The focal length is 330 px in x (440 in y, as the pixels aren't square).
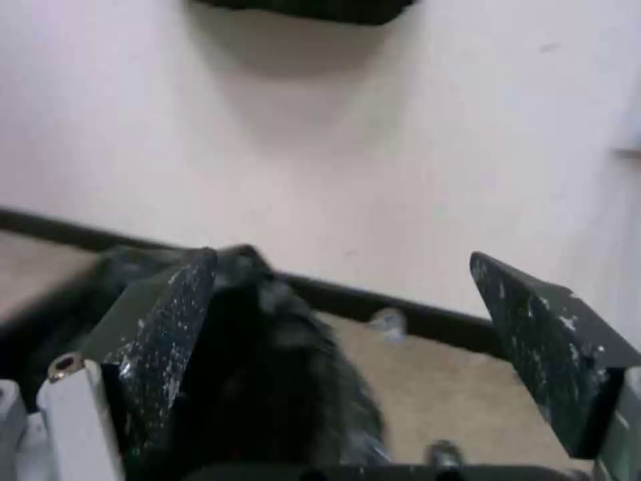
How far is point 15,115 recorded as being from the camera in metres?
0.619

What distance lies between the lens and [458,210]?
469 millimetres

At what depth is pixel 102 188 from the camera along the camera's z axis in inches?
25.46

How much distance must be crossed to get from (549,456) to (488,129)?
359 mm

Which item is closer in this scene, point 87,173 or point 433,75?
point 433,75

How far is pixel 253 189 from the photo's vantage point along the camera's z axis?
21.77 inches

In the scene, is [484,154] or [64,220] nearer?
[484,154]

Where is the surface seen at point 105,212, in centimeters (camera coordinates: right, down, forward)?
(-45.6, -4.5, 67.6)

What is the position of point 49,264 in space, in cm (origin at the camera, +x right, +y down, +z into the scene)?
(-62.0, 4.0, 72.8)

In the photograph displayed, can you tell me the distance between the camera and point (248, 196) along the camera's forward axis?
56.3 cm

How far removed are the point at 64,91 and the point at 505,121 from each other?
708 mm

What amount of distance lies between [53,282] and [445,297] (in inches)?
31.46

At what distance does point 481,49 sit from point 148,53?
0.470m

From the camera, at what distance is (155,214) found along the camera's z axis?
640 millimetres

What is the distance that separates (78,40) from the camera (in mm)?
514

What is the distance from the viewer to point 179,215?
62.5cm

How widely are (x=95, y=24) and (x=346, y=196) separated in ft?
1.431

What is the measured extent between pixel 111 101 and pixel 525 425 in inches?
30.60

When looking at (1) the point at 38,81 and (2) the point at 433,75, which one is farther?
(1) the point at 38,81

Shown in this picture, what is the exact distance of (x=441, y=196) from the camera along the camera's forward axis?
0.467 meters

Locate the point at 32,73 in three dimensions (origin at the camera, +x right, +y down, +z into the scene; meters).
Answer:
(-0.509, -0.222, 0.564)
